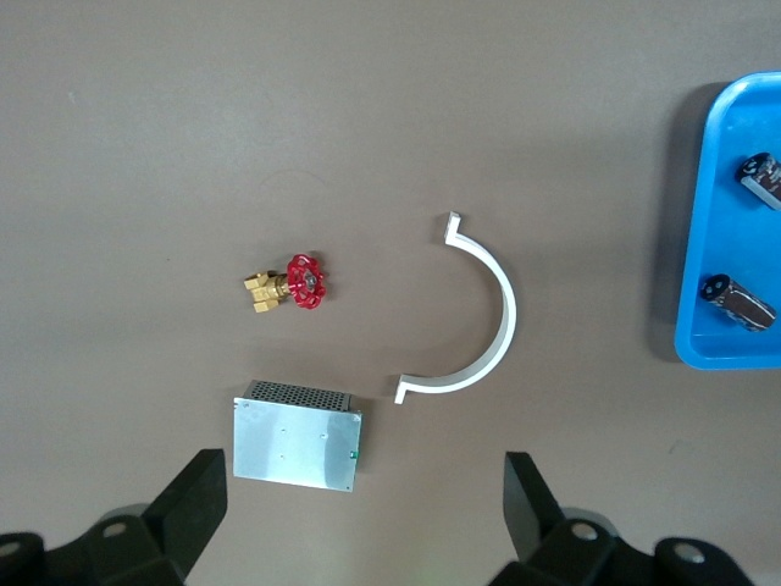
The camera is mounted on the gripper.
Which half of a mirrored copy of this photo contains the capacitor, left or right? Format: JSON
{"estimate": "left"}
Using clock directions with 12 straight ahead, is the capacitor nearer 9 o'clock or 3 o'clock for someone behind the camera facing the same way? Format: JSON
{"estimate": "3 o'clock"}
